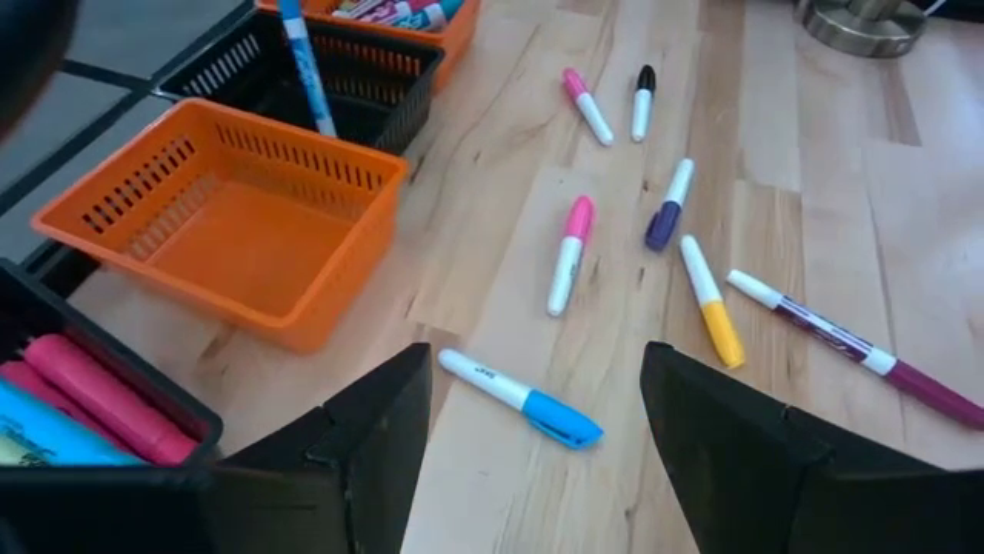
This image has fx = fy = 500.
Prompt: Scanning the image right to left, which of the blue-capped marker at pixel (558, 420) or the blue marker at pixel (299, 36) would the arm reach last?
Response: the blue marker

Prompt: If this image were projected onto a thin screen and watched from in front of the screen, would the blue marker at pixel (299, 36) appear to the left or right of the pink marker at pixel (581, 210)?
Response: left

